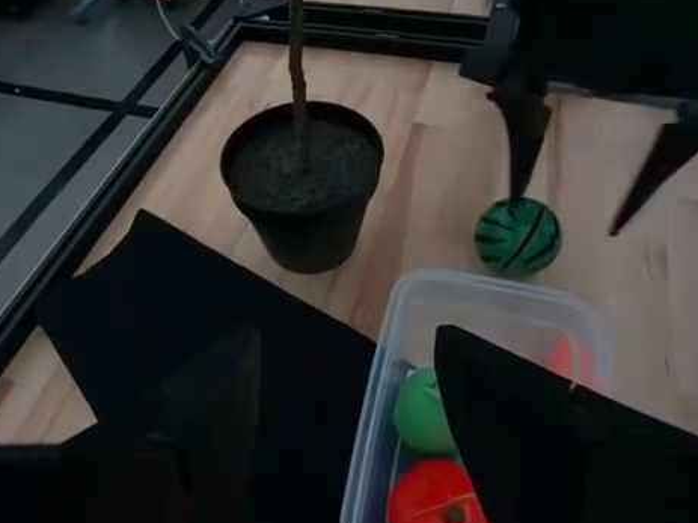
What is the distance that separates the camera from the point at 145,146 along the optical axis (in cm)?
50.2

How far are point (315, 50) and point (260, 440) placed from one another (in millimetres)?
502

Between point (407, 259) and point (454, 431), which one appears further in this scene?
point (407, 259)

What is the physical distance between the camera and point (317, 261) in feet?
1.321

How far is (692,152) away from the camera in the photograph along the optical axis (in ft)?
0.933

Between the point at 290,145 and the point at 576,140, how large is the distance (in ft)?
1.021

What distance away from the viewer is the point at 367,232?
45.1 cm

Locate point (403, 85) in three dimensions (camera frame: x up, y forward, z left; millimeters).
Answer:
(209, 588, -63)

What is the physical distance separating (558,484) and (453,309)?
10.60 inches

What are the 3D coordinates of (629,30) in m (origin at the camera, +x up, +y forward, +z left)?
(0.112, 0.249, -0.136)

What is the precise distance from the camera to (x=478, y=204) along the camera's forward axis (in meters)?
0.471

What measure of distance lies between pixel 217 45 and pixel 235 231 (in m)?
0.302

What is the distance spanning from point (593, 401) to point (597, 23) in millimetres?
242

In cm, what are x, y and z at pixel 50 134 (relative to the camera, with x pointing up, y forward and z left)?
(52.5, 191.2, 123.4)

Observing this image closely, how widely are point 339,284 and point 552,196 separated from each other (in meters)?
0.223

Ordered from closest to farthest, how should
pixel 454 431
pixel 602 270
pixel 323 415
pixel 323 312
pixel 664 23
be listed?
pixel 454 431, pixel 664 23, pixel 323 415, pixel 323 312, pixel 602 270

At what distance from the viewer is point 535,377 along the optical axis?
8.1 cm

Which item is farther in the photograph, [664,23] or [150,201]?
[150,201]

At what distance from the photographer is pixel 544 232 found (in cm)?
38.3

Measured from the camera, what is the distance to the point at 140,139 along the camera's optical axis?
19.91 inches

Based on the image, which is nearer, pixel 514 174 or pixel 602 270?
pixel 514 174

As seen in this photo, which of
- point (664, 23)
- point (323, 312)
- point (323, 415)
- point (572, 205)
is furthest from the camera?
point (572, 205)

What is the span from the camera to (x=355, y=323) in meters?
0.394
